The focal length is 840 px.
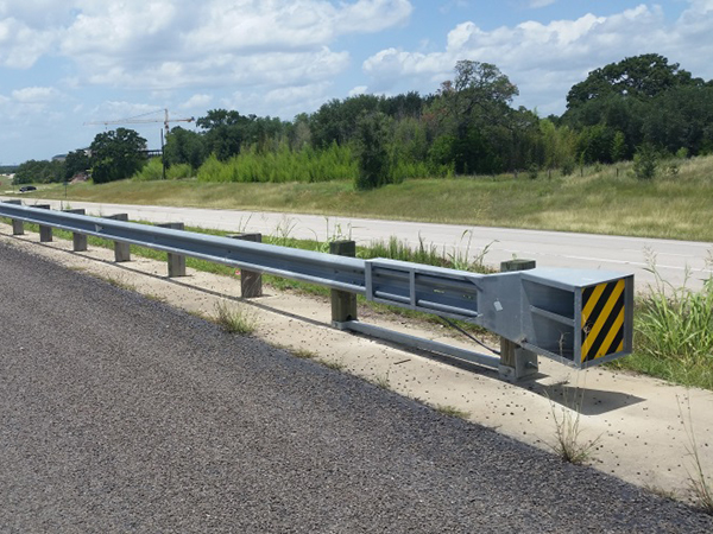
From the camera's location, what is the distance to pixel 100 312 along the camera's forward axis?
9805mm

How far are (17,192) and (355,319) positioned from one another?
70.8 m

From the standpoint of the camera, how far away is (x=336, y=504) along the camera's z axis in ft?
14.4

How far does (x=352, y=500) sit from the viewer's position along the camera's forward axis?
14.6 ft

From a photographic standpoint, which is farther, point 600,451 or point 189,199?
point 189,199

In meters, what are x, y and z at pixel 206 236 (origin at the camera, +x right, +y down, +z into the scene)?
(-2.01, -0.41, 11.25)

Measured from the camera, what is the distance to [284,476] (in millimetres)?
4766

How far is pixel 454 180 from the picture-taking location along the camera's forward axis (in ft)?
148

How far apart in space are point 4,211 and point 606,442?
59.4 ft

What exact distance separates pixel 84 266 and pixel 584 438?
34.6ft

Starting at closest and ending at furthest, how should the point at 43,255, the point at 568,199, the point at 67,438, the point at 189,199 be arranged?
the point at 67,438, the point at 43,255, the point at 568,199, the point at 189,199

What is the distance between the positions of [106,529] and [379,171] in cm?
4325

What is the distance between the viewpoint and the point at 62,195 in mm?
67062

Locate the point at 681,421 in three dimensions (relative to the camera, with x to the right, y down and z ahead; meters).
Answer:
(2.12, 1.01, 5.50)

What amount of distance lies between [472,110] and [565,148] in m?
7.82

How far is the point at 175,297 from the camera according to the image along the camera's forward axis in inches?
424

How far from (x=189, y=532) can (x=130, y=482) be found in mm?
769

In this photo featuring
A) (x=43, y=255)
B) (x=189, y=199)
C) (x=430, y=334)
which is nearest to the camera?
(x=430, y=334)

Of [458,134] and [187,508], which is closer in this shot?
[187,508]

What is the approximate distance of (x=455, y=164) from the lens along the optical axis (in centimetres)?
5438

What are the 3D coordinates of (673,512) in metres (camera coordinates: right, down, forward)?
(1.58, 1.23, 4.21)

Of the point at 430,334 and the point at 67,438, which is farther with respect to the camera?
the point at 430,334

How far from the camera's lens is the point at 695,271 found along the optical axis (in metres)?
14.9
